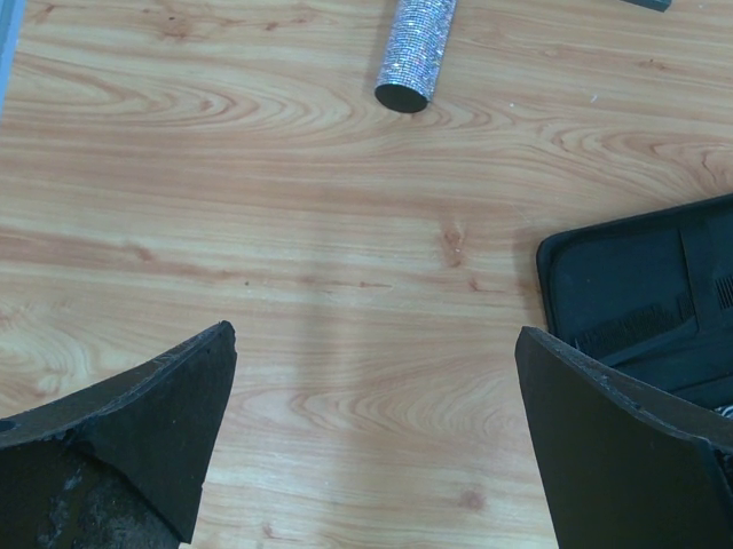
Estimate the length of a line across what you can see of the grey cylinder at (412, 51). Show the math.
Real span ≈ 3.7 cm
Edges: (388, 46), (441, 59)
Span in pixels = √((441 - 388)² + (59 - 46)²) = 55 px
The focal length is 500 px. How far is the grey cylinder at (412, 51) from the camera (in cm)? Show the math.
Distance = focal length × real span / span in pixels = 500 × 3.7 / 55 = 33.6 cm
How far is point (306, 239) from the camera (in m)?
0.340
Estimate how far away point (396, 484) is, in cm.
31.8
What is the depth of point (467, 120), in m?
0.362
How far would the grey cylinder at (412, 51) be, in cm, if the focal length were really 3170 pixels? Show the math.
Distance = focal length × real span / span in pixels = 3170 × 3.7 / 55 = 213.3 cm
